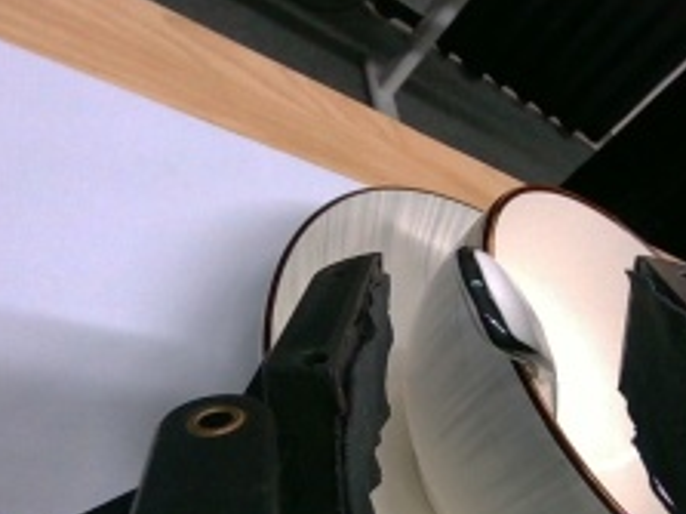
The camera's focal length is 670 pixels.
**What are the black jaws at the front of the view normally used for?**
They are used for gripping and picking up objects.

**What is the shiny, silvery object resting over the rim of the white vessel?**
It looks like a metal spoon.

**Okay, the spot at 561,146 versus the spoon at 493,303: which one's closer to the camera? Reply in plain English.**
Should be the spoon at 493,303.

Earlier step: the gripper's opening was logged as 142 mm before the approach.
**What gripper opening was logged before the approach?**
142 mm

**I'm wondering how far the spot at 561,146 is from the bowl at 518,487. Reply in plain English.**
254.6 cm or so.

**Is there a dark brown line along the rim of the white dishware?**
Yes, the white dishware has a dark brown rim.

